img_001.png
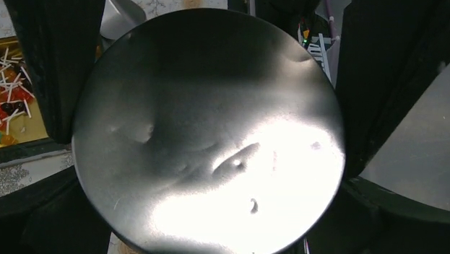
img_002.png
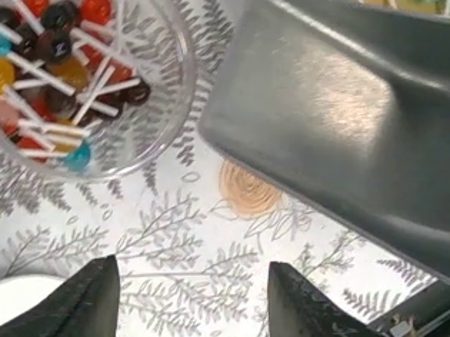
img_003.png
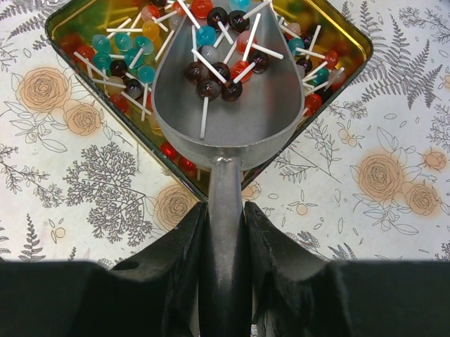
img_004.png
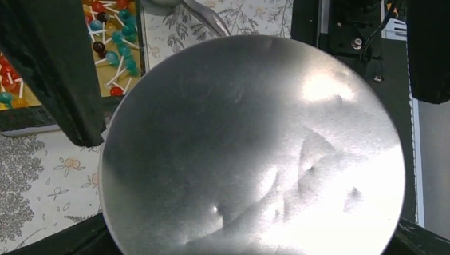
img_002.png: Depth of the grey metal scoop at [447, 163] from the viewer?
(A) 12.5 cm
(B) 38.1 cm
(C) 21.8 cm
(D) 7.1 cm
C
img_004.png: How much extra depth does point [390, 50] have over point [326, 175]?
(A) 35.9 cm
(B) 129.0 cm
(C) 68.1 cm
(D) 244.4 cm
A
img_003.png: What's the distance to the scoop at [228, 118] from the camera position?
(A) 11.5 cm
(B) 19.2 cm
B
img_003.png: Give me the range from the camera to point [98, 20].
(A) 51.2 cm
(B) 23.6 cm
B
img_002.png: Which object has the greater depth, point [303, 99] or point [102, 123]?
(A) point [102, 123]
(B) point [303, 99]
A
